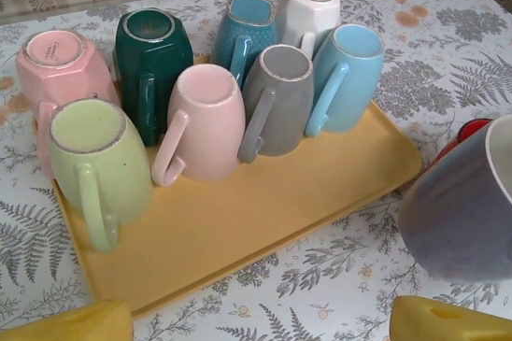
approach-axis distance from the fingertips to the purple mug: 11.4 centimeters
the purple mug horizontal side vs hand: right
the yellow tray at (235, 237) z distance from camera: 35.9 centimeters
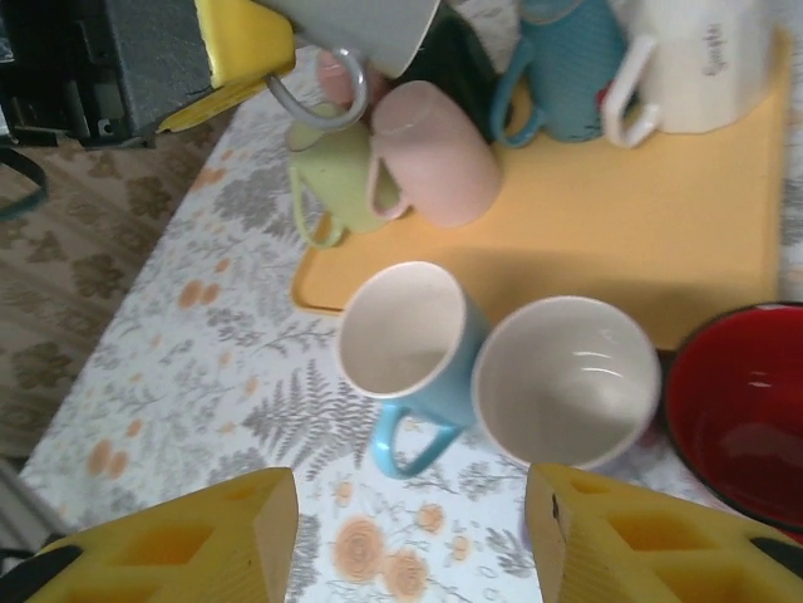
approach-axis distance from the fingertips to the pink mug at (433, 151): 30.2 centimeters
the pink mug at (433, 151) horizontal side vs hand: right
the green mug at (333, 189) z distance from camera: 42.6 centimeters
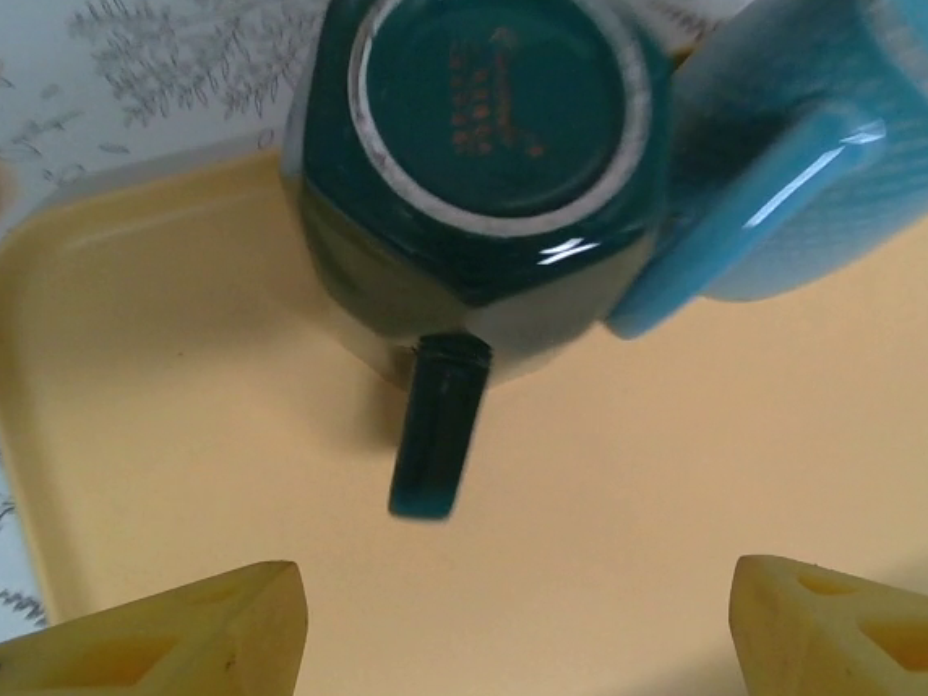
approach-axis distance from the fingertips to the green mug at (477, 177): 2.8 centimeters
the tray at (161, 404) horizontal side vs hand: left
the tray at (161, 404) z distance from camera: 18.8 centimeters
